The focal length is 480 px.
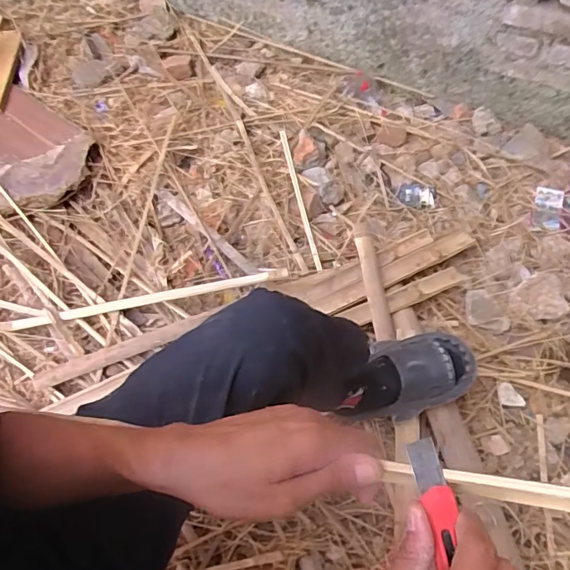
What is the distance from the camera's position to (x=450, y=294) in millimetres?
1055

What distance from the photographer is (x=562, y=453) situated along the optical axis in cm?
90.3

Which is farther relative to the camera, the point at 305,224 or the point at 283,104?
the point at 283,104

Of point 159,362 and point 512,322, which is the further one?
point 512,322

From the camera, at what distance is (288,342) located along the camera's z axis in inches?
18.63

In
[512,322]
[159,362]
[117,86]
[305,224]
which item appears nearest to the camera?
[159,362]

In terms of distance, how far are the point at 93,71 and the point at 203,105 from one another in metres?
0.304

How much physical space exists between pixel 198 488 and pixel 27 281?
2.861 ft

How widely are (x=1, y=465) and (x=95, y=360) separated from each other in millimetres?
531

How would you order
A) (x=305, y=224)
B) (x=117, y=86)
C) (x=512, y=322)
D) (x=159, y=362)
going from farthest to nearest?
(x=117, y=86)
(x=305, y=224)
(x=512, y=322)
(x=159, y=362)

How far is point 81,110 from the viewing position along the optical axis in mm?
1217

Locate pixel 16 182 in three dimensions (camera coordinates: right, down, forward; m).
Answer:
(-0.601, -0.230, 1.092)

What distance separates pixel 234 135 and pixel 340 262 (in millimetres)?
424

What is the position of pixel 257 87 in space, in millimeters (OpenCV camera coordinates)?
(-73, -535, 1308)

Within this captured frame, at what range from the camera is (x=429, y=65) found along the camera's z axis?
125.5 cm

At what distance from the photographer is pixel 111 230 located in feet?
3.614

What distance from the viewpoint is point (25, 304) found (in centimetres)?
103.0

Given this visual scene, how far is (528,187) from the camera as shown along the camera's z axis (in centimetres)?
119.1

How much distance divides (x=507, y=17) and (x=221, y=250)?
844mm

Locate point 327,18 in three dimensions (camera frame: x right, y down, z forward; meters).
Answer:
(0.112, -0.706, 1.271)

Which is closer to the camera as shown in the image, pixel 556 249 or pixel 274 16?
pixel 556 249

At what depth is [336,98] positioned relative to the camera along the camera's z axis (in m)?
1.298

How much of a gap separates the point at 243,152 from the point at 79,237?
42.5cm
